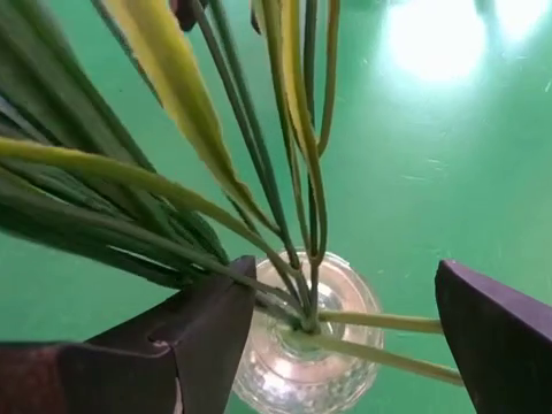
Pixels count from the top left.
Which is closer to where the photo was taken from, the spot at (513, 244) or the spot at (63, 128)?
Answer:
The spot at (63, 128)
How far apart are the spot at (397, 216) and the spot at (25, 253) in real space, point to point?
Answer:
About 25.9 centimeters
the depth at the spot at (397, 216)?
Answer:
About 27.7 centimeters
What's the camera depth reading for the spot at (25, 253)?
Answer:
About 25.8 centimeters
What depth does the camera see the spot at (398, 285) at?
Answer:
About 25.5 centimeters
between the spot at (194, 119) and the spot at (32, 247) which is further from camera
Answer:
The spot at (32, 247)
